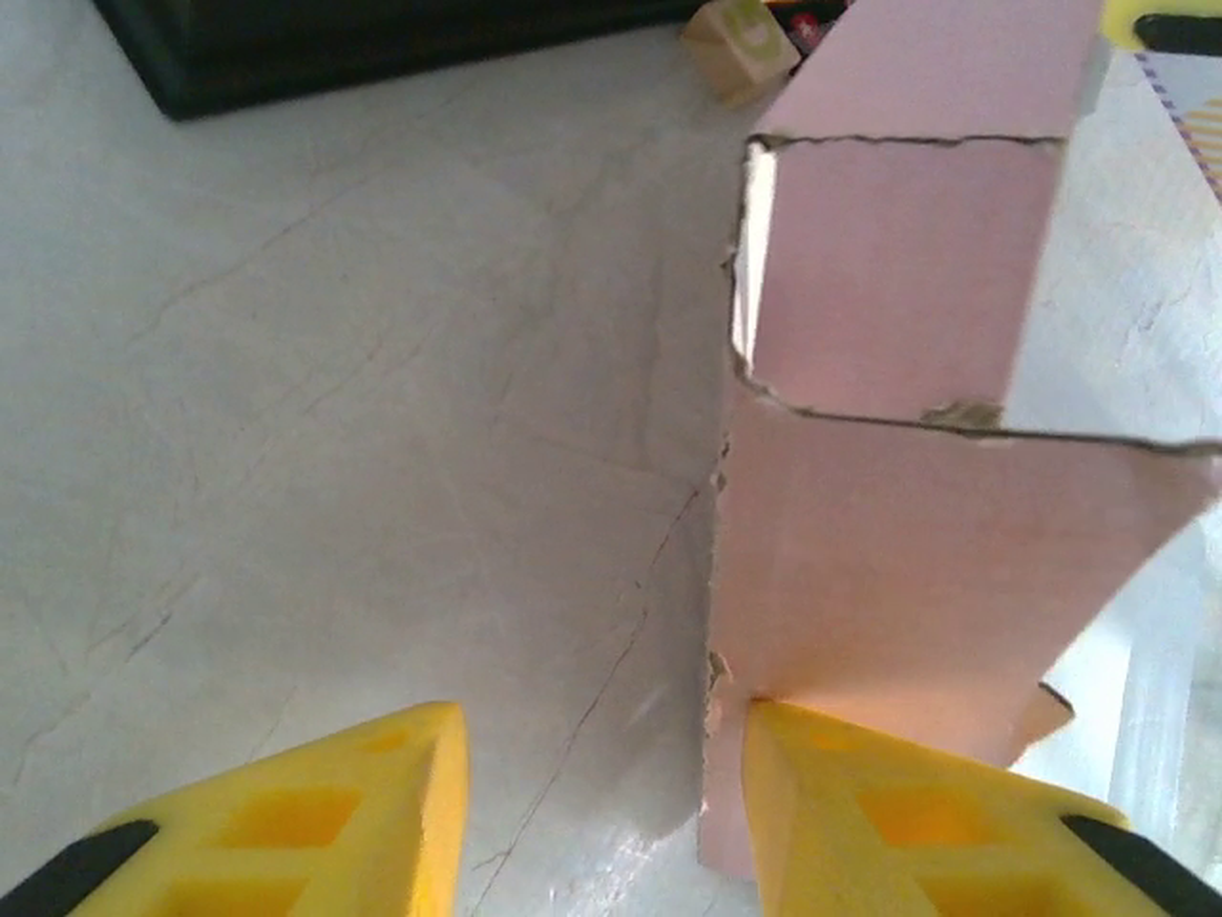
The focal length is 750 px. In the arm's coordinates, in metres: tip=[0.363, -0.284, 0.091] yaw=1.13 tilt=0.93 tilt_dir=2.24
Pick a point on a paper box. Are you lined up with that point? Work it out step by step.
Paper box: pixel (919, 549)
Where the gripper would land if lowered vertically: (429, 741)
Offset right in the picture ≈ 0.009 m
Offset up in the picture ≈ 0.016 m
Picture right, in the arm's axes = (cos(yaw), sin(yaw)) = (cos(1.13), sin(1.13)) = (0.427, 0.904)
Picture up, in the arm's axes = (-sin(yaw), cos(yaw)) = (-0.904, 0.427)
Move = offset right * picture right + offset up * picture up = 0.009 * (0.427, 0.904) + 0.016 * (-0.904, 0.427) = (-0.011, 0.015) m
Target = tip + move = (0.363, -0.284) + (-0.011, 0.015) = (0.352, -0.269) m
Length of the move = sqrt((-0.011)^2 + 0.015^2) = 0.019 m
Lined up (within 0.02 m)? 0.019 < 0.02, so yes
